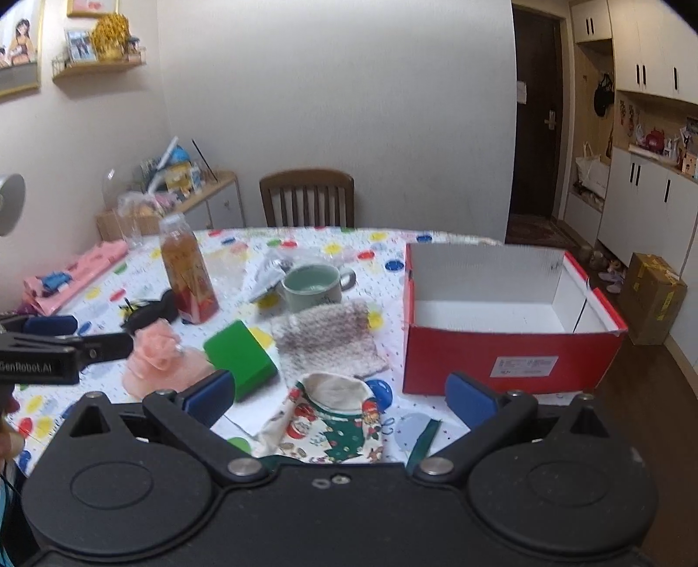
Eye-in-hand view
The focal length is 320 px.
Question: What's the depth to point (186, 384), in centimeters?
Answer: 34.9 cm.

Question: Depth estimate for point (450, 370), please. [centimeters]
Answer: 34.6 cm.

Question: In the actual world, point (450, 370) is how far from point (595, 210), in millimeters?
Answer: 2744 mm.

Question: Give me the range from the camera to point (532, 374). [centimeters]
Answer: 33.1 cm.

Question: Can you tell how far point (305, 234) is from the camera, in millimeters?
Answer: 814 mm.

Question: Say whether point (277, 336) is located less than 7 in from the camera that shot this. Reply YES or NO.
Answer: NO.

